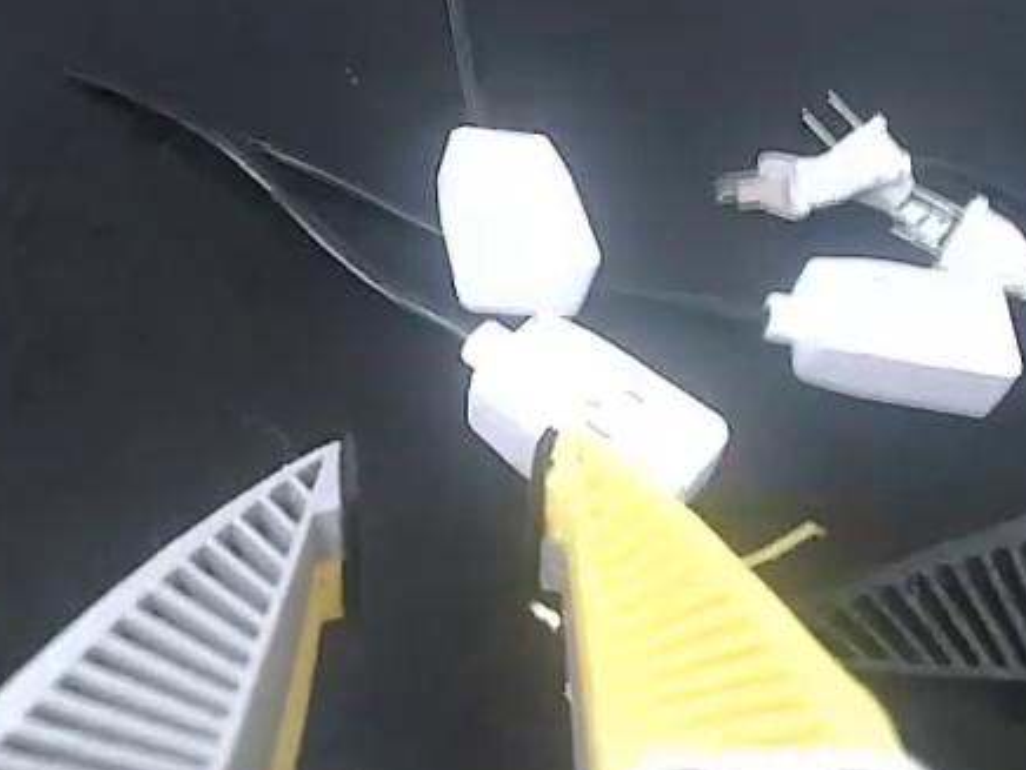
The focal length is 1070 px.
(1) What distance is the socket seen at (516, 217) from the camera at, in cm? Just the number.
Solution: 23.5
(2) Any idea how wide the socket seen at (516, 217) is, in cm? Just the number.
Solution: 3.4
